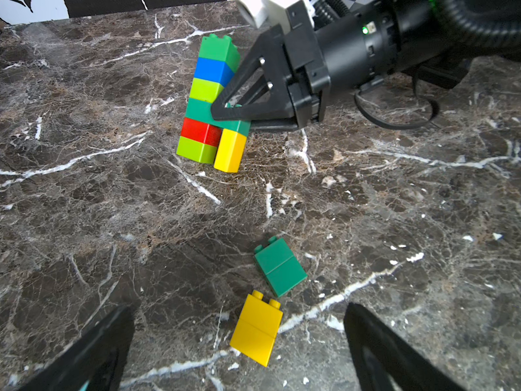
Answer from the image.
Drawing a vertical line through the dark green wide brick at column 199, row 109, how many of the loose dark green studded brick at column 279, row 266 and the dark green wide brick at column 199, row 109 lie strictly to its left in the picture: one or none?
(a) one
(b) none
(b) none
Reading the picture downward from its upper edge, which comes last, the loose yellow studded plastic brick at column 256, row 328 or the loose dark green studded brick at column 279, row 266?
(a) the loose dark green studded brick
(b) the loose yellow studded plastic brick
(b) the loose yellow studded plastic brick
